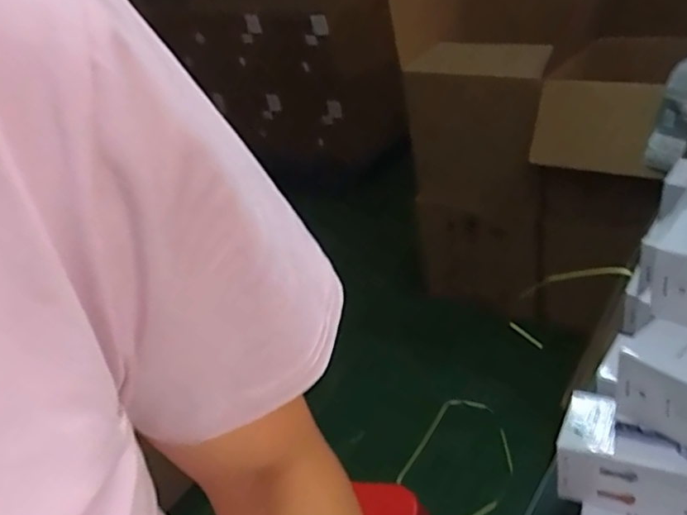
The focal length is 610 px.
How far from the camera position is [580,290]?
5.538 ft

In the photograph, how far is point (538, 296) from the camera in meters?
1.818

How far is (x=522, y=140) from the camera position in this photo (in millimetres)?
1742

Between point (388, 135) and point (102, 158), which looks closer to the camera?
point (102, 158)

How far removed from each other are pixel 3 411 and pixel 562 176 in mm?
1670

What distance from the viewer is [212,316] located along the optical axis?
248mm

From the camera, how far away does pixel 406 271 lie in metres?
2.320

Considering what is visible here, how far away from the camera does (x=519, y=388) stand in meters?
1.848

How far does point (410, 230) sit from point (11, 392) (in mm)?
2232

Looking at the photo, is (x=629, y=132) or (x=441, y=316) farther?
(x=441, y=316)

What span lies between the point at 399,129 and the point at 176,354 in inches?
85.92

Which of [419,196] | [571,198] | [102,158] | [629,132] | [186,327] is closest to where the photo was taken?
[102,158]

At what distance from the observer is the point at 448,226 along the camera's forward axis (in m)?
2.150

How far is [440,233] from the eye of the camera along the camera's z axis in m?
2.178

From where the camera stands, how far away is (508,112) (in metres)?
1.755

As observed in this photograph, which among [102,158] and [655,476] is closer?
[102,158]

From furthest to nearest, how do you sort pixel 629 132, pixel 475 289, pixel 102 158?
pixel 475 289 → pixel 629 132 → pixel 102 158

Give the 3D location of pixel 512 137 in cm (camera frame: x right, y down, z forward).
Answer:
(50.1, -34.7, 178.1)

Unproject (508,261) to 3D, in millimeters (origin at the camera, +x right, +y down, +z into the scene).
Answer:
(541, 14, 1948)

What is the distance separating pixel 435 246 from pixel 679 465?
180.8 cm

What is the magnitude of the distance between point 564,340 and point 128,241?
1755 millimetres

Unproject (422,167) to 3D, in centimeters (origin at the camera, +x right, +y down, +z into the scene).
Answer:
(29.2, -31.8, 222.5)
